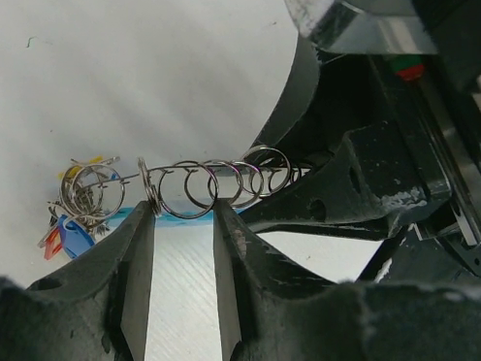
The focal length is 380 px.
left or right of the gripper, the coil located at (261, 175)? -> right
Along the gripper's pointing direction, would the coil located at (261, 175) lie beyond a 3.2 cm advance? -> no
